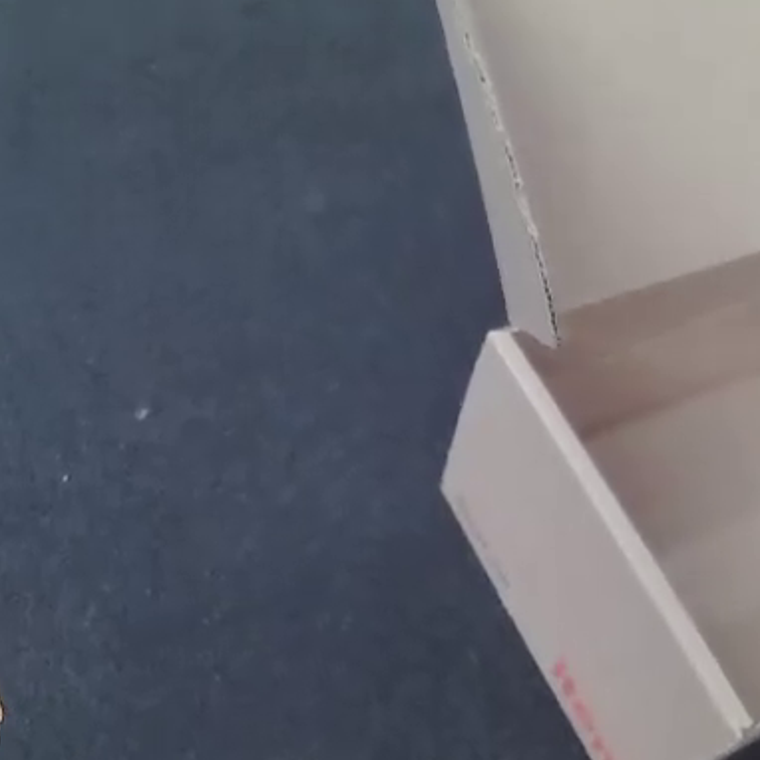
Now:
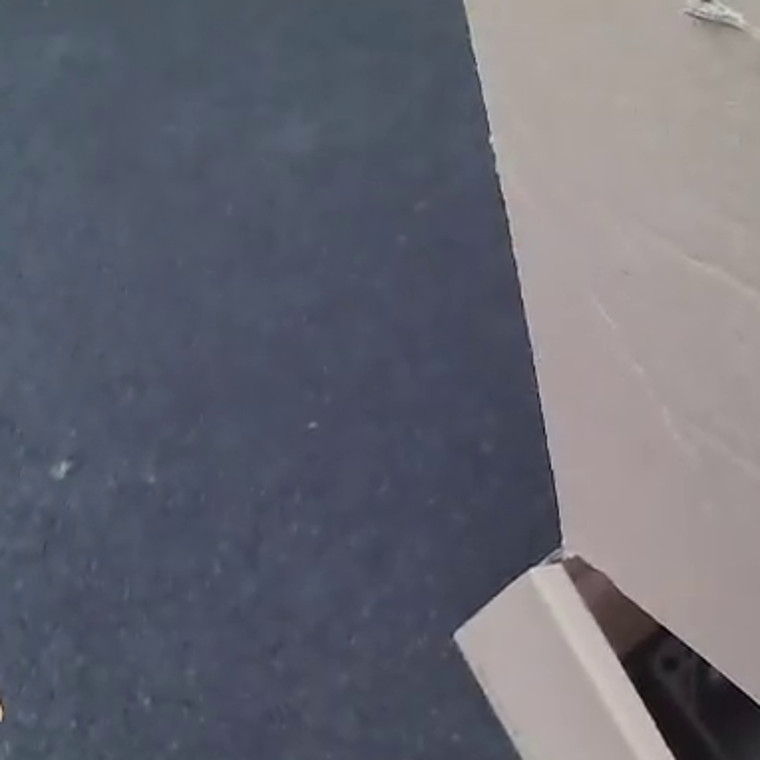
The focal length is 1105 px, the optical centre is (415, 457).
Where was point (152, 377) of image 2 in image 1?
[212, 350]
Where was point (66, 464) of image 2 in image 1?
[146, 410]
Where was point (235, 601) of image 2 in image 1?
[277, 501]
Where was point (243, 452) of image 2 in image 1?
[282, 400]
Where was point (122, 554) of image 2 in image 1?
[189, 468]
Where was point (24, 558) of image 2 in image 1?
[112, 471]
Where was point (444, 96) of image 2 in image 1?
[424, 167]
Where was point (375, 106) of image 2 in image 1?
[373, 174]
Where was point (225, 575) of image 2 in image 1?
[269, 483]
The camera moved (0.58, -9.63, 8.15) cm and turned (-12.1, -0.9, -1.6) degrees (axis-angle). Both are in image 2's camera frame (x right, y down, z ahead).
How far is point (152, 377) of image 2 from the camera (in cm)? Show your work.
In image 1: (212, 350)
Lens distortion: too large to triangulate
Estimated depth ≈ 28.0 cm
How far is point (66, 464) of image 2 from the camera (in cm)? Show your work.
In image 1: (146, 410)
Lens distortion: too large to triangulate
Estimated depth ≈ 26.9 cm
